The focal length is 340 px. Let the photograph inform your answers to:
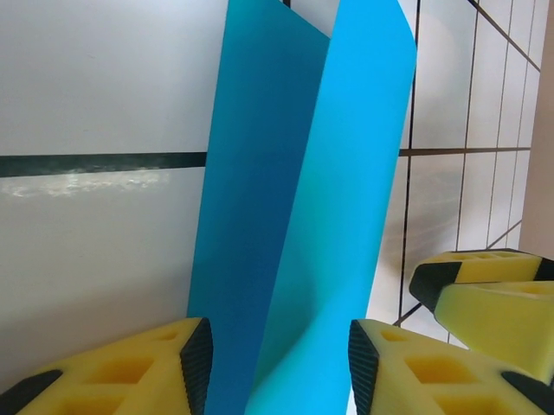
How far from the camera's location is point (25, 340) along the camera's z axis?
0.068 m

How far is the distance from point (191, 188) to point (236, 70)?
0.036m

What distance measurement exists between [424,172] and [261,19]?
0.477ft

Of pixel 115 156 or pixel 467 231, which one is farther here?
pixel 467 231

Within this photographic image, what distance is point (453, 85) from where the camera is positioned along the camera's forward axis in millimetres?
223

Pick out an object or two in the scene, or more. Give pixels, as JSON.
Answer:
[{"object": "paper", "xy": [299, 216]}]

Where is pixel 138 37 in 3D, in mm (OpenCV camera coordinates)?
(-31, -39, 77)

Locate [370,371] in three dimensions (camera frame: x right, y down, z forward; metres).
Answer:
(0.021, 0.036, 0.075)

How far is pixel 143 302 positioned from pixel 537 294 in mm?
126

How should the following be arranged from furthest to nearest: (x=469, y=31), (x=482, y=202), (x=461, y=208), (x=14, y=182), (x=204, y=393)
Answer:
1. (x=482, y=202)
2. (x=461, y=208)
3. (x=469, y=31)
4. (x=204, y=393)
5. (x=14, y=182)

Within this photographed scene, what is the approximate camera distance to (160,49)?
0.266 feet

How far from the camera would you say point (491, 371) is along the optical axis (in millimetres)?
63

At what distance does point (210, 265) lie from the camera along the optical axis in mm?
95

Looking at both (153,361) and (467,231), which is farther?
(467,231)

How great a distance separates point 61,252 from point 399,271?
17.2 cm

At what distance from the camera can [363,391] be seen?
81mm

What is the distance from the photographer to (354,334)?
0.088 metres

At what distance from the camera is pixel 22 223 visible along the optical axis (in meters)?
0.066
